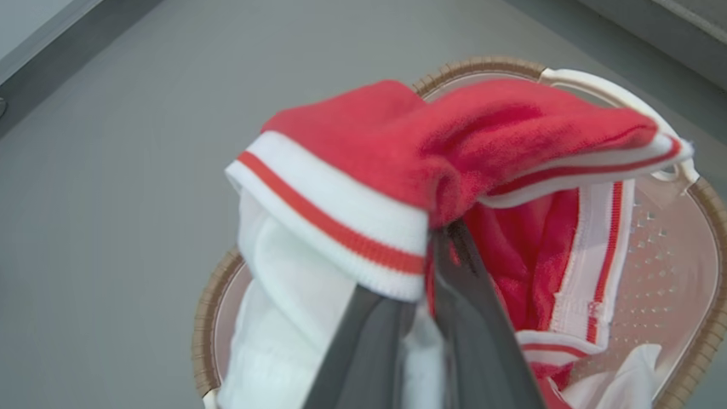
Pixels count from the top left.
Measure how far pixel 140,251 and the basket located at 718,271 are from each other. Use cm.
52
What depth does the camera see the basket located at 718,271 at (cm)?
22
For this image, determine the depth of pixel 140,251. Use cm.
48
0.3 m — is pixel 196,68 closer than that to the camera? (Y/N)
N
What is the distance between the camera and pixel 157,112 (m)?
0.54
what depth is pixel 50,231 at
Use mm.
515
